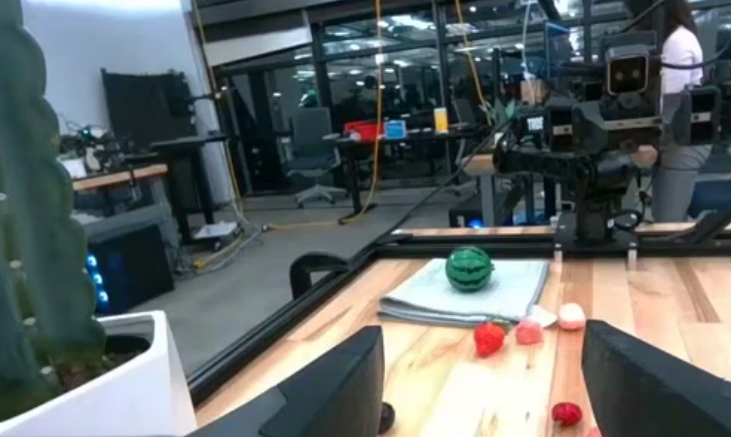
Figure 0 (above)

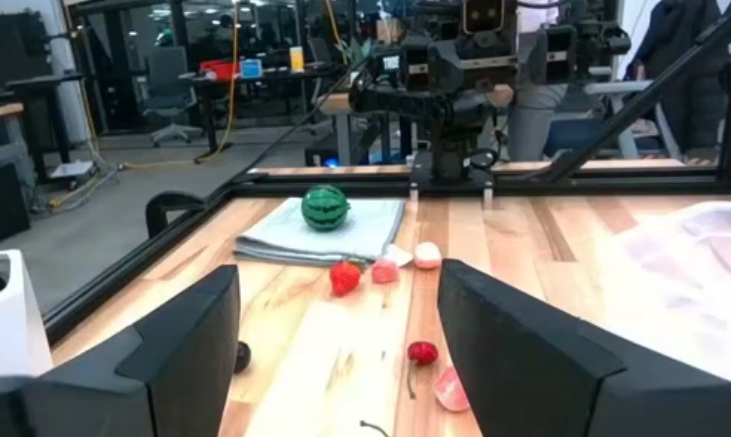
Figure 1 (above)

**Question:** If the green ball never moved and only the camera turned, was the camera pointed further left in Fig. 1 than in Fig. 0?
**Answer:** no

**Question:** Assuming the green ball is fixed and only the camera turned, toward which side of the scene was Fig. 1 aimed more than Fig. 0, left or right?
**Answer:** right

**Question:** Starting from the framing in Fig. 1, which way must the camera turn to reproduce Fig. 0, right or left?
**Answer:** left

